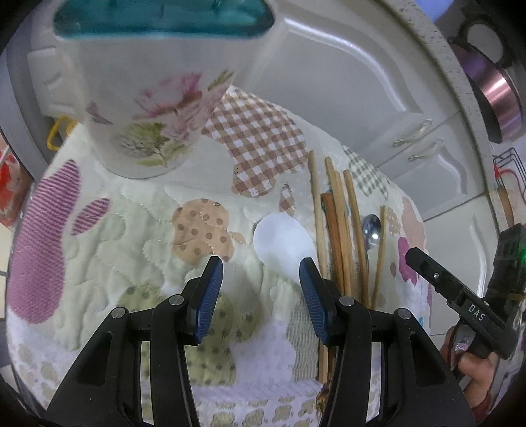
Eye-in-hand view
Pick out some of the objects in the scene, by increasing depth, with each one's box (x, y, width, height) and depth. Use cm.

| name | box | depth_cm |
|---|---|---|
| wooden chopstick | [308, 150, 21, 233] | 12.8 |
| wooden chopstick | [343, 170, 27, 138] | 19.5 |
| wooden chopstick | [322, 193, 22, 101] | 20.3 |
| metal spoon | [362, 214, 20, 54] | 20.8 |
| wooden chopstick | [325, 156, 29, 140] | 21.8 |

